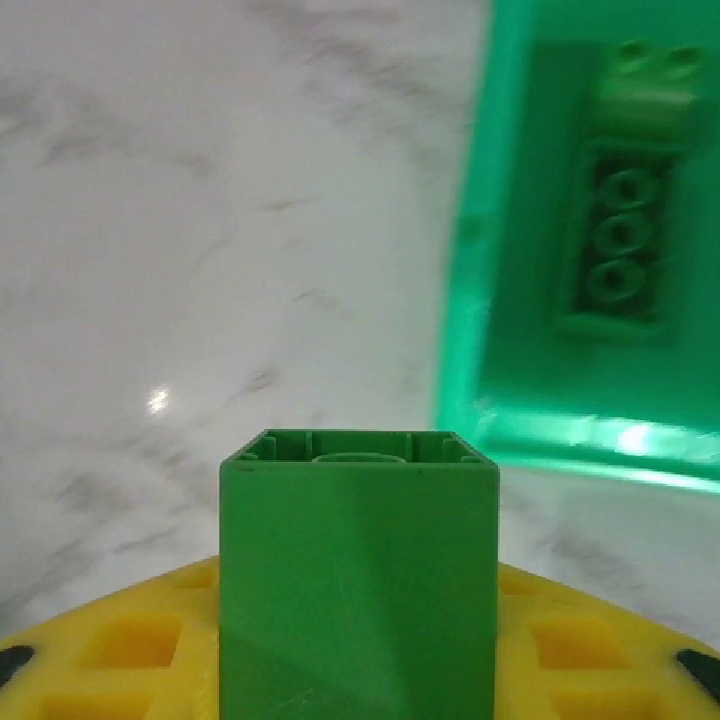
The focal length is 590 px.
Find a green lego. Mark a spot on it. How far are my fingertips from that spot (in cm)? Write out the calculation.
Where the fingertips would meet: pixel (357, 592), depth ≈ 9.3 cm
Green lego: pixel (359, 536), depth ≈ 6.2 cm
Forward = object depth − fingertip depth = 6.2 − 9.3 = -3.1 cm
Right of the fingertips ≈ 0.0 cm
Down from the fingertips ≈ -1.8 cm
Total distance = √(forward² + right² + down²) = √((-3.1)² + 0.0² + (-1.8)²) = 3.6 cm
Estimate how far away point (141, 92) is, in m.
0.256
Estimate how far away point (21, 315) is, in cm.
24.7
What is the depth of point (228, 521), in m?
0.062
